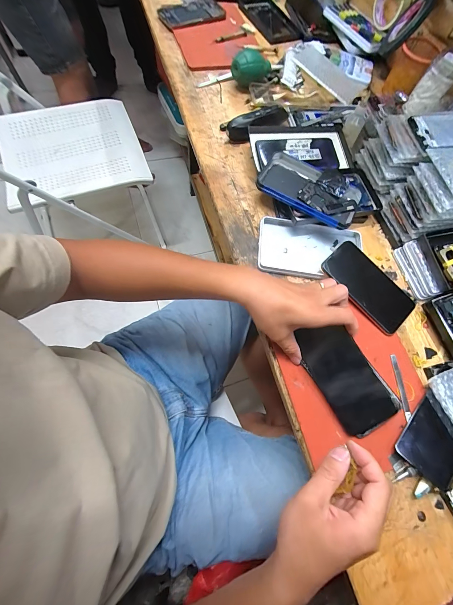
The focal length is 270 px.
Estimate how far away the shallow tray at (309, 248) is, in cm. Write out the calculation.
Opposite edges: (259, 232), (361, 248)
True size ≈ 17.9 cm
Size in the image = √((361 - 259)² + (248 - 232)²) = 103 px
Distance from the camera = focal length · true size / size in the image = 270 · 17.9 / 103 = 46.9 cm
